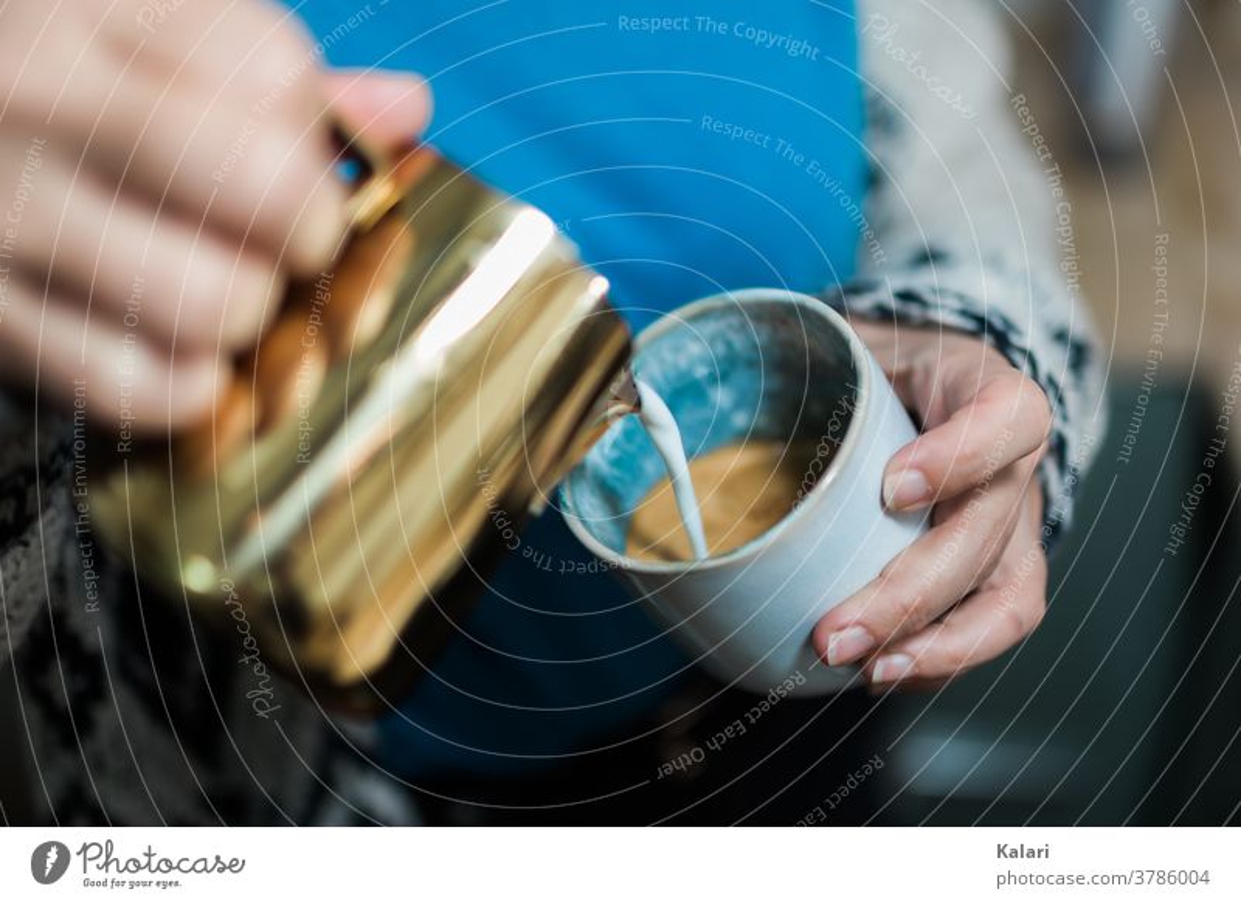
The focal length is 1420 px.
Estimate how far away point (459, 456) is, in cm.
28.3
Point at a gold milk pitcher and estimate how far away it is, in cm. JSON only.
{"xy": [382, 435], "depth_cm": 27.6}
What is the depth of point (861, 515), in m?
0.321
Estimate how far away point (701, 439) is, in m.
0.384
